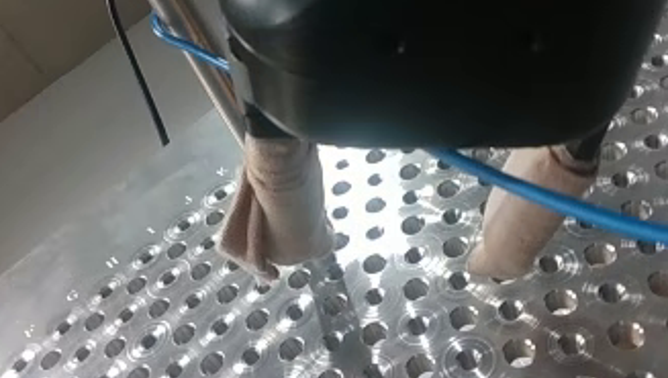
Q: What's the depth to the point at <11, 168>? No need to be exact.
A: roughly 1.89 meters
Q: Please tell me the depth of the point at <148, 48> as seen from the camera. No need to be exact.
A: roughly 2.17 meters
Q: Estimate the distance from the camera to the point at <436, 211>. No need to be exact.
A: roughly 0.22 meters
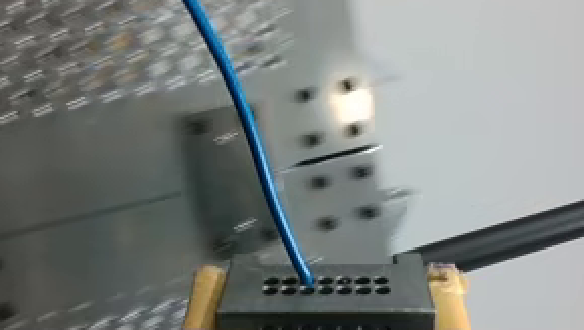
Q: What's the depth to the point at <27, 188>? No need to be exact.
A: roughly 0.38 meters
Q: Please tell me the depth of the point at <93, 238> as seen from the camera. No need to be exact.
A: roughly 0.39 meters
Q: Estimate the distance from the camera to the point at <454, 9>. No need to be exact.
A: roughly 0.43 meters
